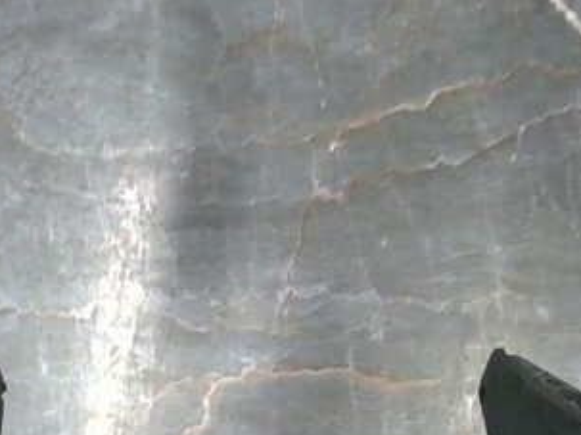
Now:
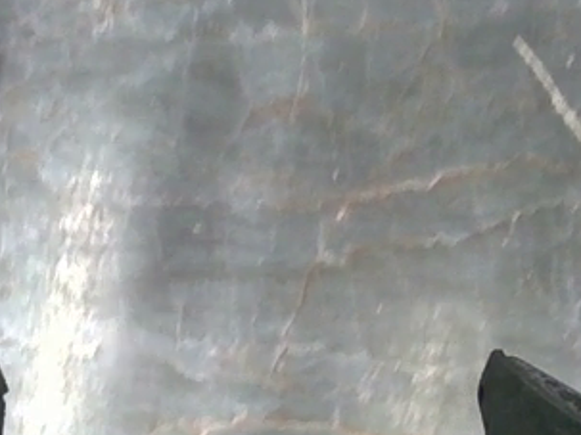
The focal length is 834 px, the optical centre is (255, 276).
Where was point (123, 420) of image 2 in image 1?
[128, 382]
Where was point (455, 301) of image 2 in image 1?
[464, 228]
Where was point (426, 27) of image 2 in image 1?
out of view
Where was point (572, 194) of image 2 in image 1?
out of view
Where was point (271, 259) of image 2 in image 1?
[264, 200]
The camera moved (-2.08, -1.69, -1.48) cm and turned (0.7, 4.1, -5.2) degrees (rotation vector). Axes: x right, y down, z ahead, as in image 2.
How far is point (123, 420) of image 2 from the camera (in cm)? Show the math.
In image 1: (128, 382)
Lens distortion: small
Without the rotation = (128, 382) rotated by (-0.7, -4.1, 5.2) degrees = (56, 379)
Parallax in x = 56 - 123 = -67 px
Pixels from centre = 56 - 255 = -199 px
Depth = (focal length * move right - pixels from centre * move ahead) / parallax = (834 * (-2.08) - (-199) * (-1.48)) / (-67) = (-1734.72 - 294.52) / (-67) = -2029.24 / (-67) = 30.3 cm
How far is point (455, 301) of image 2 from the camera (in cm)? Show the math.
In image 1: (464, 228)
Lens distortion: small
Without the rotation = (464, 228) rotated by (-0.7, -4.1, 5.2) degrees = (405, 255)
Parallax in x = 405 - 455 = -50 px
Pixels from centre = 405 - 255 = 150 px
Depth = (focal length * move right - pixels from centre * move ahead) / parallax = (834 * (-2.08) - 150 * (-1.48)) / (-50) = (-1734.72 - (-222)) / (-50) = -1512.72 / (-50) = 30.3 cm
